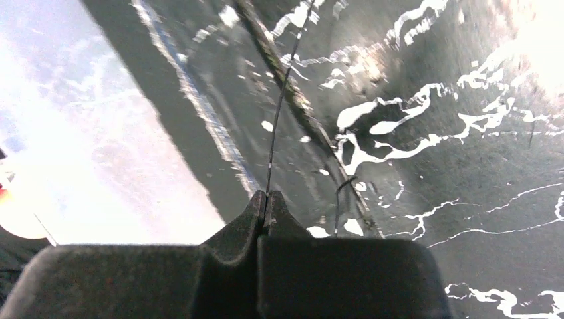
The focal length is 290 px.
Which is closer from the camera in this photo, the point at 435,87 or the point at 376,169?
the point at 435,87

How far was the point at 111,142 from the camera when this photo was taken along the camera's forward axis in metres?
0.303

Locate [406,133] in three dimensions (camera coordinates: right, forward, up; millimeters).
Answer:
(70, 162, 16)

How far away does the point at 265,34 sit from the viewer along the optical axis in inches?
7.00

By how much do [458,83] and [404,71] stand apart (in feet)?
0.087

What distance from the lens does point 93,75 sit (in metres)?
0.271

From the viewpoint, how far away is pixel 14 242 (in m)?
0.650

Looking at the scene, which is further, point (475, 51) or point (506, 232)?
point (506, 232)

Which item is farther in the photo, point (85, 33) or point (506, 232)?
point (85, 33)

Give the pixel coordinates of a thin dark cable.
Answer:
(279, 106)

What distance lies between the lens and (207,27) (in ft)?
0.641

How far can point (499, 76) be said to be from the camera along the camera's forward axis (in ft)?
0.435

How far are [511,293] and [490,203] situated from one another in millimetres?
63

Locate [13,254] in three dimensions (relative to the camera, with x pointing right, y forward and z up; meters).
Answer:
(-0.630, 0.670, -0.215)

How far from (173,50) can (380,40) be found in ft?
0.493

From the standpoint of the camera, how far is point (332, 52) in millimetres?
163

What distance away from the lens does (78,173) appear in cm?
36.8

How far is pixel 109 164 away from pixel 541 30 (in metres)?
0.369
